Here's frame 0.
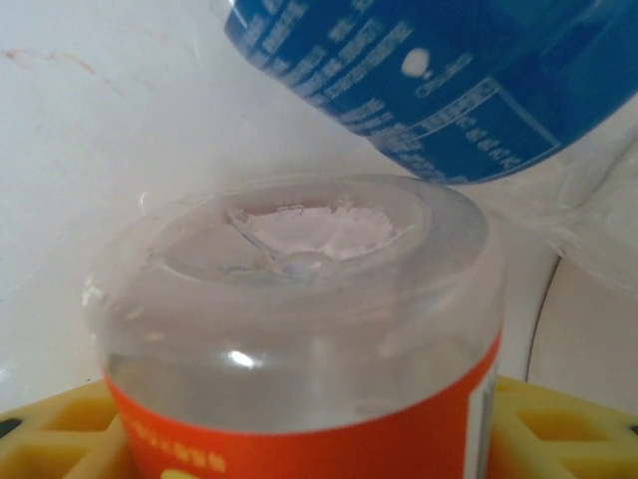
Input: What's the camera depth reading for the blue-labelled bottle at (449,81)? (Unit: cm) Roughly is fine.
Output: 4 centimetres
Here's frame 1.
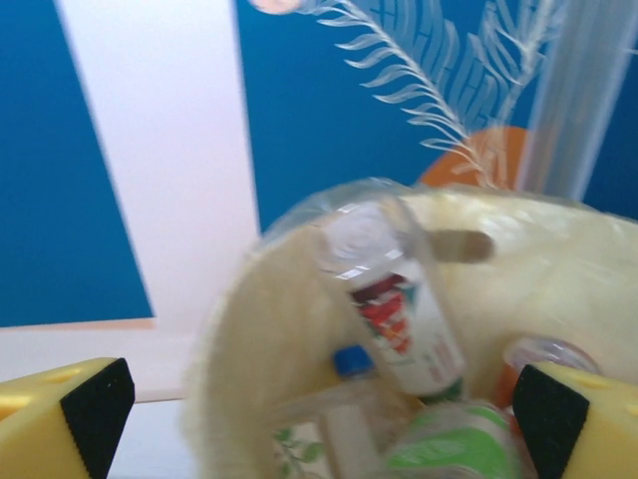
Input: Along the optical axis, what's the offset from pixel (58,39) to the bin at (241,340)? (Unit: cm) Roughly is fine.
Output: -10 centimetres
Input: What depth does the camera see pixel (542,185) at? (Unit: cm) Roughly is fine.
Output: 36 centimetres
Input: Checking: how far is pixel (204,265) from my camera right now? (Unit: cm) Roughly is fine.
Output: 39 centimetres
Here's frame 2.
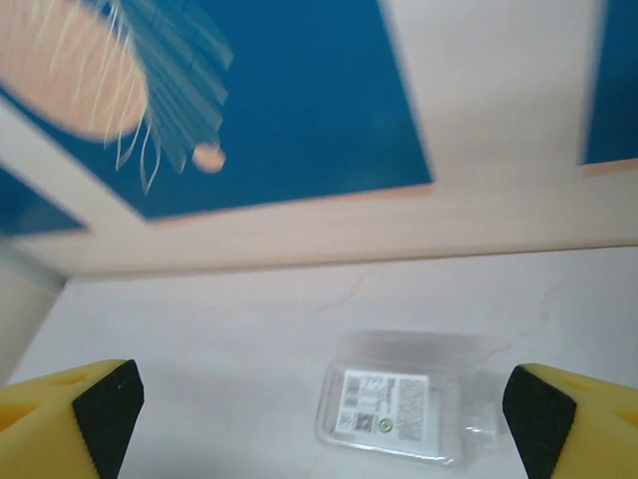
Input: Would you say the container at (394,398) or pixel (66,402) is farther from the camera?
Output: the container at (394,398)
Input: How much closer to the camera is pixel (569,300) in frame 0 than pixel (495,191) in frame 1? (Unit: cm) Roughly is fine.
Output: 12 centimetres
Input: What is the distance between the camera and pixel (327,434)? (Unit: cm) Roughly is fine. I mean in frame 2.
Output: 37 centimetres
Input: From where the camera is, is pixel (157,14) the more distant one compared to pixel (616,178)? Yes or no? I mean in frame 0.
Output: no
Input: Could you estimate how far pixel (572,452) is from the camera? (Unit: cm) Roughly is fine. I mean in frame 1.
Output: 7 centimetres
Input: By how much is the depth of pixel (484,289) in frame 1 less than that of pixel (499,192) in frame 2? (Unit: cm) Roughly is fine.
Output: 10 centimetres
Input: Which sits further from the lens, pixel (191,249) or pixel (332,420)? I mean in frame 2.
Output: pixel (191,249)
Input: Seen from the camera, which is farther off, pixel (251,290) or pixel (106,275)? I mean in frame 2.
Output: pixel (106,275)
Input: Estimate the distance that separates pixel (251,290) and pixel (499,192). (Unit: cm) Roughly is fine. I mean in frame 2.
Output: 36 centimetres
